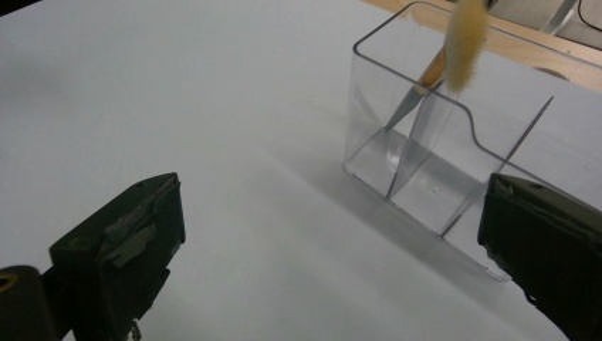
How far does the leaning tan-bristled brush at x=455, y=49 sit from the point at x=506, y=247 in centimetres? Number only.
5.9
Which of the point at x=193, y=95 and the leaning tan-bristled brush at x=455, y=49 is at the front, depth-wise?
leaning tan-bristled brush at x=455, y=49
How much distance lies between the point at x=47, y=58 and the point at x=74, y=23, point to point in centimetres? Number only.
6.7
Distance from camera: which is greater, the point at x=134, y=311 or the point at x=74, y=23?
point at x=74, y=23
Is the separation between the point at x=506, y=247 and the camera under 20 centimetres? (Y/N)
Y
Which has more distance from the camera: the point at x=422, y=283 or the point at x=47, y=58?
point at x=47, y=58
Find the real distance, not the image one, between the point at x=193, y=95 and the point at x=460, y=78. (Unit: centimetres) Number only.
24.7
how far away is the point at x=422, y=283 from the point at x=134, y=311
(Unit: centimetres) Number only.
16.4
